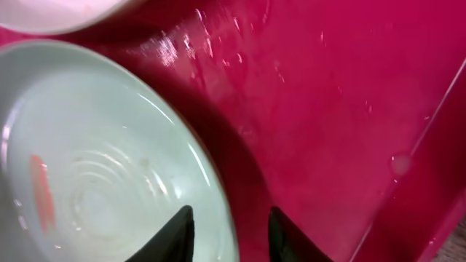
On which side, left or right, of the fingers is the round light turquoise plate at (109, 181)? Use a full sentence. Compared with the jaws, the round light turquoise plate at (109, 181) is off to the left.
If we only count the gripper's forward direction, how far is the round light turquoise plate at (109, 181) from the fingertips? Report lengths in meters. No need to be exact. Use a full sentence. The remaining forward travel before the fingers are even with the round light turquoise plate at (109, 181) is 0.04 meters.
